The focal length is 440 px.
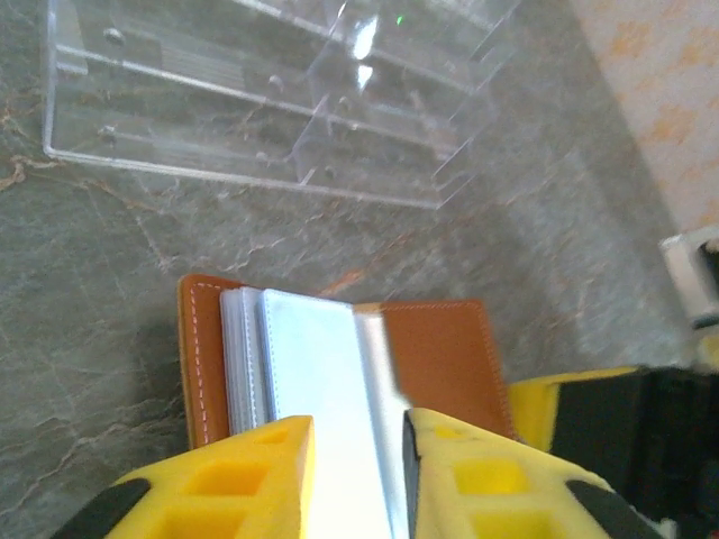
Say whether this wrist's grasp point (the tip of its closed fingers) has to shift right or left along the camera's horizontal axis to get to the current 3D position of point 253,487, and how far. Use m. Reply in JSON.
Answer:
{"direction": "left", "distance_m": 0.017}

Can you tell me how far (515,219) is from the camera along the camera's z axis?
1.037ft

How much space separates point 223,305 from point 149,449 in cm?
4.9

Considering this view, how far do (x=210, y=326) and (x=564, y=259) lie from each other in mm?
292

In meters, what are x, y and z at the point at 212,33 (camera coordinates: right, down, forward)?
(-0.065, -0.109, 0.200)

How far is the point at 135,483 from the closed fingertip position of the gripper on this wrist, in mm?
44

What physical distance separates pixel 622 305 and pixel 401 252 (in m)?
0.252

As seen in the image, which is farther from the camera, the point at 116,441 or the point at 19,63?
the point at 19,63

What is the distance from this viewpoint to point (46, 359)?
12.8cm

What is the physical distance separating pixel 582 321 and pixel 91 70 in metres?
0.330

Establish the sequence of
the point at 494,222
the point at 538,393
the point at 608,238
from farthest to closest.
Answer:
the point at 608,238, the point at 494,222, the point at 538,393

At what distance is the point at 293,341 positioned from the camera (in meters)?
0.147

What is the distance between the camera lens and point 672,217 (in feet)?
1.821

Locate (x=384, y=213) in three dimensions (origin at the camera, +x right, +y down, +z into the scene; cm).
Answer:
(1.6, -3.0, 23.7)

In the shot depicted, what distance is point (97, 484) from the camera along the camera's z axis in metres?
0.125

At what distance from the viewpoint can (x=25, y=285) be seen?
0.131 meters

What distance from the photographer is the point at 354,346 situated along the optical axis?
0.169 metres

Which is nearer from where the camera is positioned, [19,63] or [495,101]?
[19,63]

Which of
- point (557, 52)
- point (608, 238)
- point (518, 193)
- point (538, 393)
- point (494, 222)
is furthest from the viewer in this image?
point (557, 52)

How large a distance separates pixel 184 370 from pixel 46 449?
42mm

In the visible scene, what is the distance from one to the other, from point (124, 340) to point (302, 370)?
0.058m

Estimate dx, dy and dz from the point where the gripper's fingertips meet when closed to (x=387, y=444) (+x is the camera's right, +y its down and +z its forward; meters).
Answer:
(0.011, 0.032, 0.075)

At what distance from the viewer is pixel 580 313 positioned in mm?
326

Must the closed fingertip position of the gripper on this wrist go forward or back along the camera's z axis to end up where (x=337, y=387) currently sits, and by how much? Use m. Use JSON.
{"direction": "forward", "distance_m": 0.062}

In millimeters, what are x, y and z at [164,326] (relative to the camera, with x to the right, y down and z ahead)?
(-65, 19, 151)

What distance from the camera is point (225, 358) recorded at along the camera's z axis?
0.136 metres
